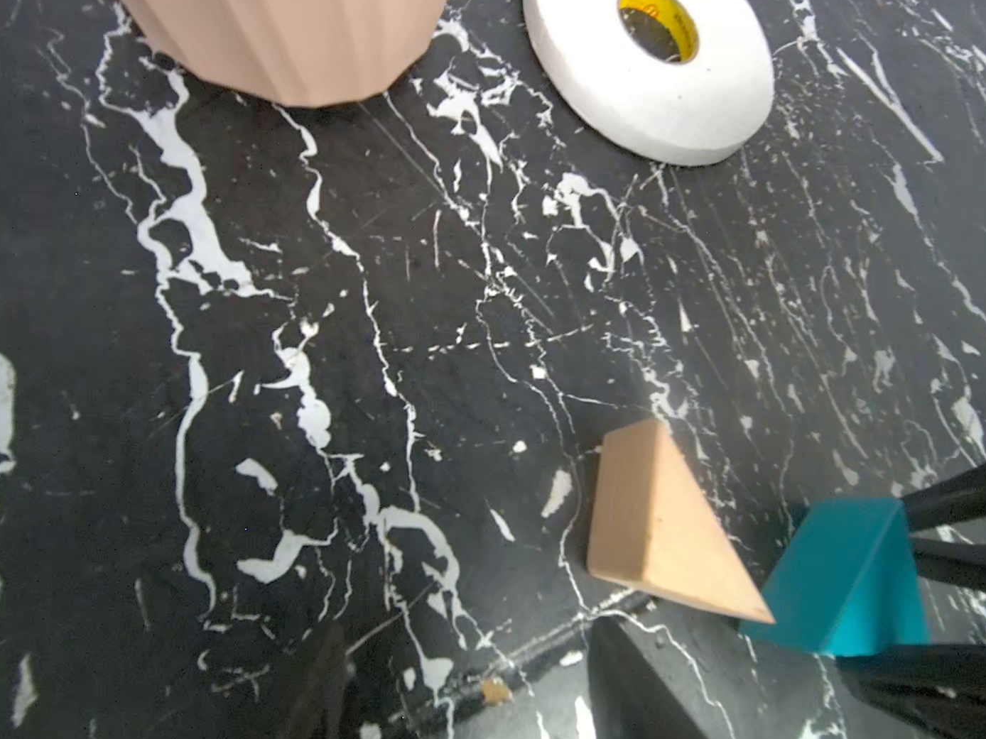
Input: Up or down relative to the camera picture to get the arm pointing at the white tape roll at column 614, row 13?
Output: In my own camera frame, to point at the white tape roll I have to go up.
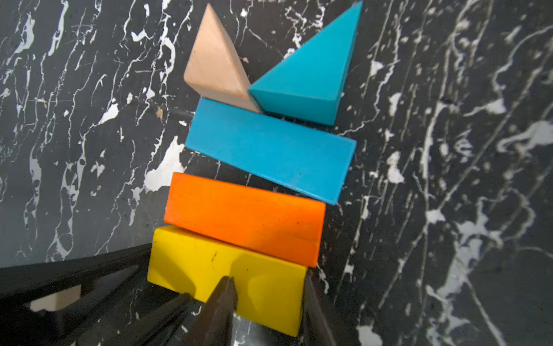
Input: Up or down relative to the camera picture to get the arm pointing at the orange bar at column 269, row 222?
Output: In my own camera frame, to point at the orange bar I have to go up.
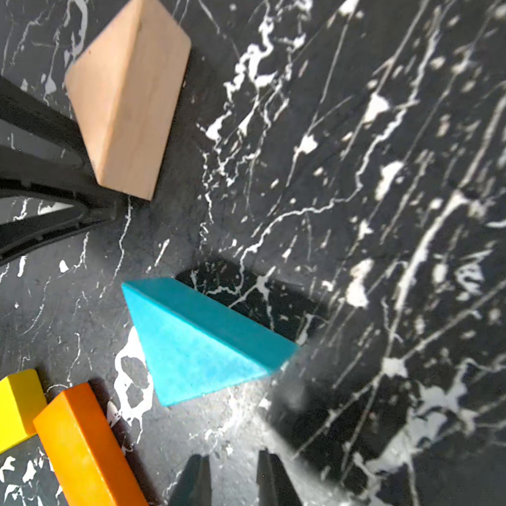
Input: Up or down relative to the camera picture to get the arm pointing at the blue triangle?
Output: In my own camera frame, to point at the blue triangle I have to go up.
